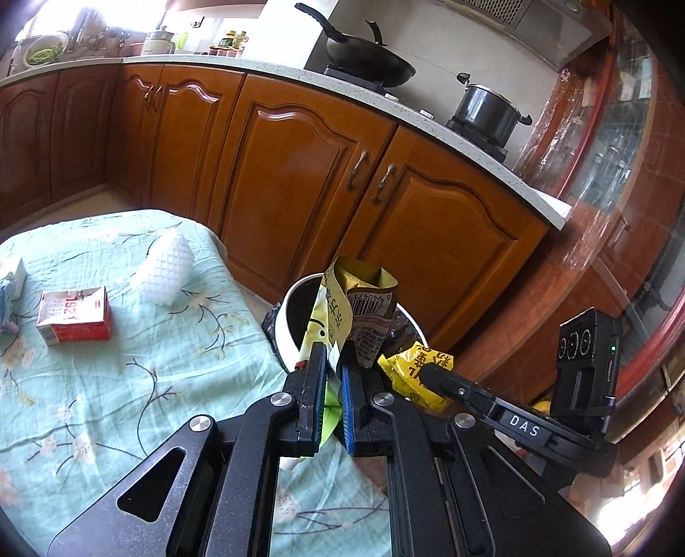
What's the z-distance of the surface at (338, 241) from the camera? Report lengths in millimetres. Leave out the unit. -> 714
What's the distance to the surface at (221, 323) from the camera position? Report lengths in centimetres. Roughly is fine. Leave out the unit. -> 27
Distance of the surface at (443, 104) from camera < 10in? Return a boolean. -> False
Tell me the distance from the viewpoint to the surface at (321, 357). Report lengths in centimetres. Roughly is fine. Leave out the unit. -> 10
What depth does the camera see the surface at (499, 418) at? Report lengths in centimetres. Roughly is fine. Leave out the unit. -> 11
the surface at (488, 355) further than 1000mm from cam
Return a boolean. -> False
